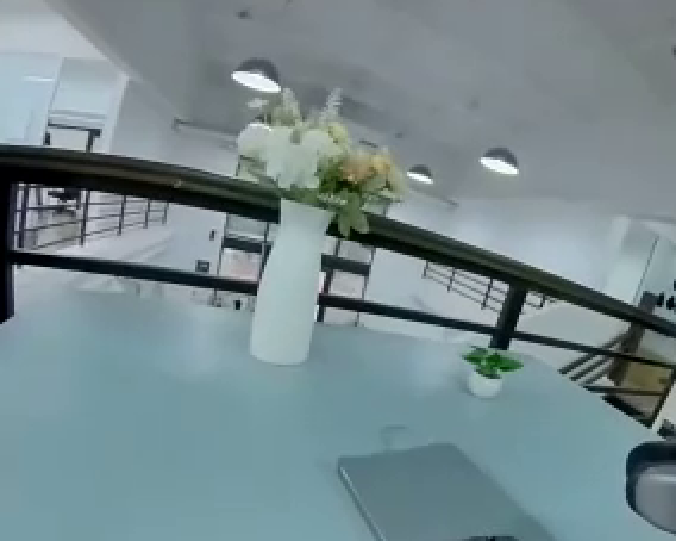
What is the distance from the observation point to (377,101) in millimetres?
5766

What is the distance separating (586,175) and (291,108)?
15.270 ft

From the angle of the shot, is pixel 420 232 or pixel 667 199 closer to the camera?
pixel 420 232

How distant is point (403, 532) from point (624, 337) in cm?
383.1

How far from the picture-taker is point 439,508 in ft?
0.890

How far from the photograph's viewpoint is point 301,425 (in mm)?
408

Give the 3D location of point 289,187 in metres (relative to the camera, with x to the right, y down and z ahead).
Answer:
(-0.064, -0.107, 0.497)

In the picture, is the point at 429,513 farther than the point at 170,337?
No

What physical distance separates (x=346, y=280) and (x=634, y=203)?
16.627ft

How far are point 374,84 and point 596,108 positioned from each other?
3.115m

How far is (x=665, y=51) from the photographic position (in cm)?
236.6

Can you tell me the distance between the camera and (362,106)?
6.025 metres

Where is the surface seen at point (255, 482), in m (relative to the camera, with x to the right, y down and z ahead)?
(-0.084, 0.181, 0.301)

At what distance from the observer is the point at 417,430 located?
42.9 cm

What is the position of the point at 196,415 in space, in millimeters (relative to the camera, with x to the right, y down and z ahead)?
(-162, 149, 392)

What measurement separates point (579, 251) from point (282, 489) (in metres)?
5.309

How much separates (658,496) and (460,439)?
36.2 cm

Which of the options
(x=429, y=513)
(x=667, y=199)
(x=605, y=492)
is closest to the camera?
(x=429, y=513)

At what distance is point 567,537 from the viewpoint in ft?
0.779

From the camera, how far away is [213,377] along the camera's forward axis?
48.7 centimetres

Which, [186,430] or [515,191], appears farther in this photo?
[515,191]

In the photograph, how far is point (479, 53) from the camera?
153.22 inches

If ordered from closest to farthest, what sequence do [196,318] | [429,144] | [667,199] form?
[196,318]
[667,199]
[429,144]
